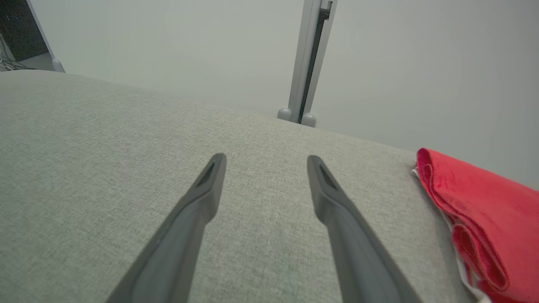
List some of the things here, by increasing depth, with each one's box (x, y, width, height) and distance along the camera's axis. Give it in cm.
white cloth: [412, 168, 80, 135], 14.1 cm
white partition panel: [311, 0, 228, 189], 41.1 cm
white partition panel: [29, 0, 275, 117], 53.9 cm

